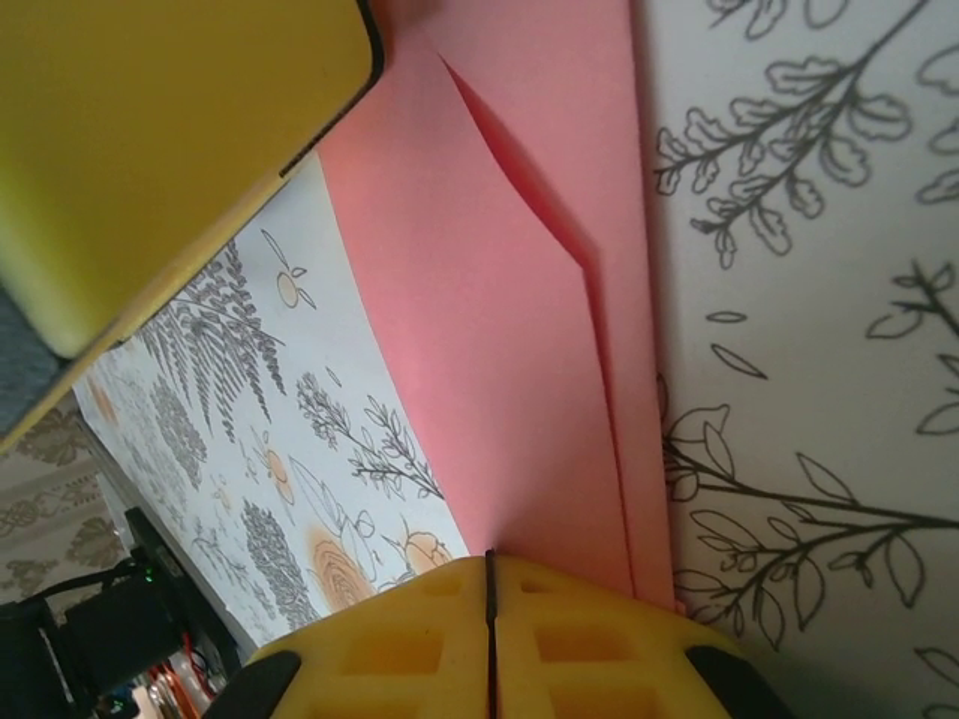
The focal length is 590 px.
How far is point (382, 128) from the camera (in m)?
0.08
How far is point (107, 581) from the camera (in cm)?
40.3
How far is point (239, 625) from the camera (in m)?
0.31
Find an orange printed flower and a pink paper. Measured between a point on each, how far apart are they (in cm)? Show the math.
Orange printed flower: pixel (340, 580), depth ≈ 16.4 cm
Pink paper: pixel (474, 295), depth ≈ 7.5 cm
Gap in the image plane ≈ 8.1 cm
Depth gap = 16.4 − 7.5 = 8.9 cm
Straight-line distance = √(gap in the image plane² + depth gap²) = √(8.1² + 8.9²) = 12.0 cm
